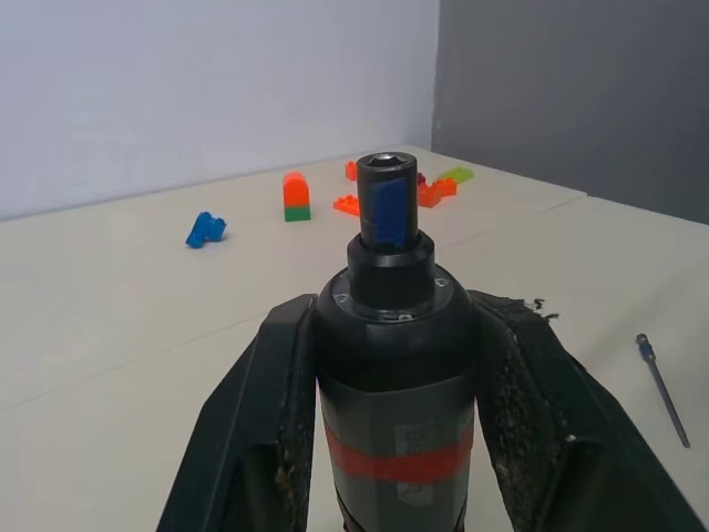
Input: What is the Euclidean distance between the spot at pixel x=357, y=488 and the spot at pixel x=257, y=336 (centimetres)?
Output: 4.2
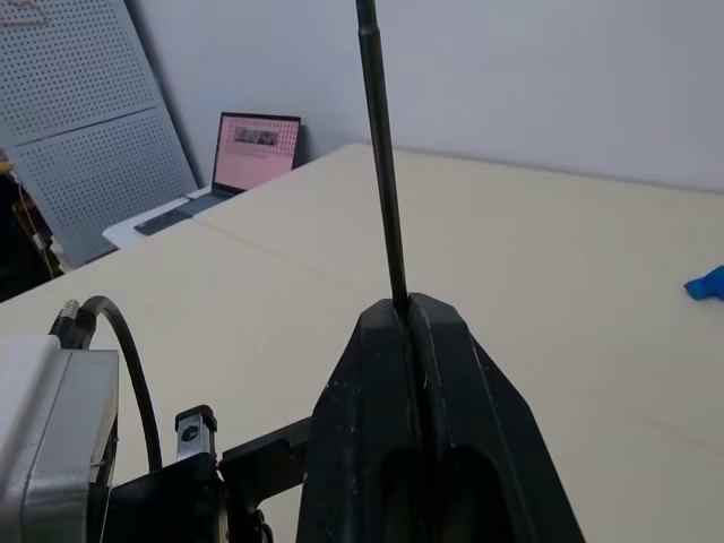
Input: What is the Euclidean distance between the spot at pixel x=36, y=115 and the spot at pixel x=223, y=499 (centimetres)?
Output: 135.5
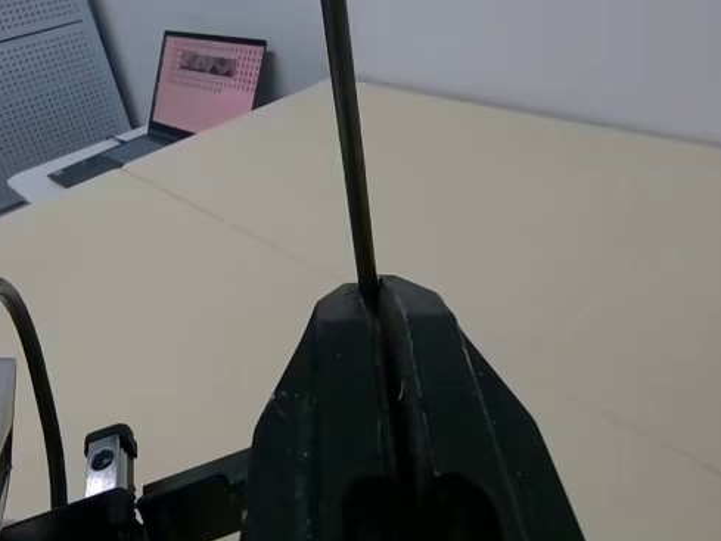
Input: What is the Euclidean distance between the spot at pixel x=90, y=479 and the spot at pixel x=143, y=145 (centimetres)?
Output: 105.1
